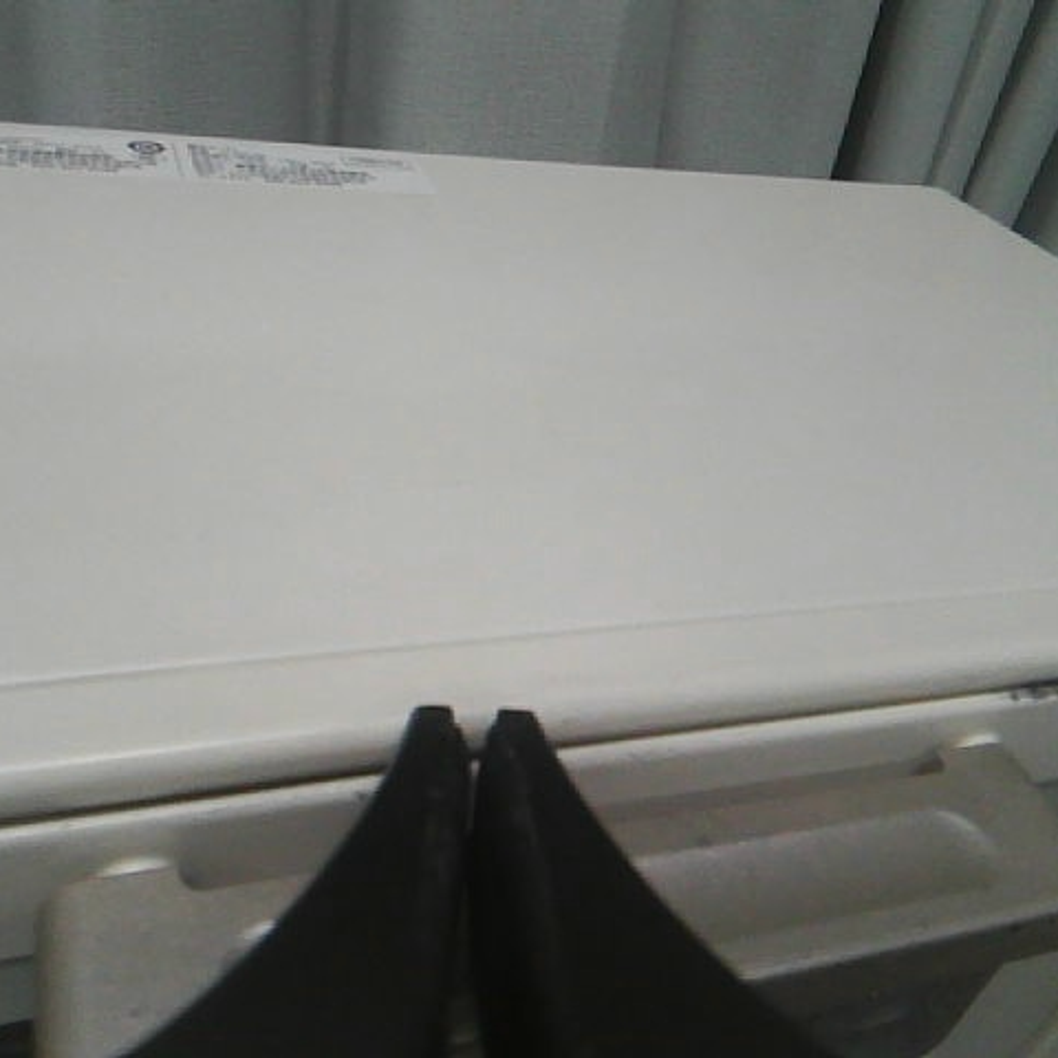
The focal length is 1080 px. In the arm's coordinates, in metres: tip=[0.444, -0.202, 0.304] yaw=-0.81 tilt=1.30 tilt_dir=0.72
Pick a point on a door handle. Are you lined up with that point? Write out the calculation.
Door handle: at (829, 847)
Where the gripper would land if it went straight down: (468, 802)
Error right in the image ~ 0.048 m
Error up in the image ~ 0.010 m (as if seen from straight overhead; perspective puts the point's pixel below the landing spot)
Image right, in the arm's axes = (cos(yaw), sin(yaw)) = (cos(-0.81), sin(-0.81)) = (0.689, -0.724)
Image up, in the arm's axes = (-sin(yaw), cos(yaw)) = (0.724, 0.689)
Move = error right * image right + error up * image up = 0.048 * (0.689, -0.724) + 0.010 * (0.724, 0.689) = (0.040, -0.028) m
Goal = tip + move = (0.444, -0.202) + (0.040, -0.028) = (0.484, -0.230) m
Length of the move = sqrt(0.040**2 + (-0.028)**2) = 0.049 m
Lined up (within 0.02 m)? 0.049 >= 0.02, so no
